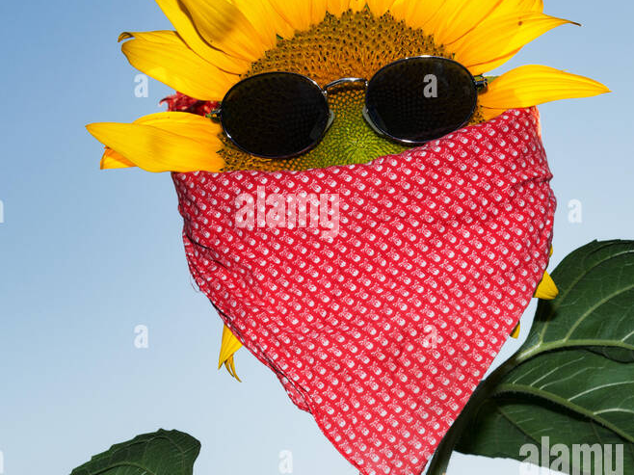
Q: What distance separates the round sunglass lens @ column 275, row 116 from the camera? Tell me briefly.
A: Maybe 26.1 inches.
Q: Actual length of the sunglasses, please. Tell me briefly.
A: It measures roughly 5.7 inches.
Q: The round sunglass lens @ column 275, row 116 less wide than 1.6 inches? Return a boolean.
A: false
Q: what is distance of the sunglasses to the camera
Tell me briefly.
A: 25.8 inches, roughly.
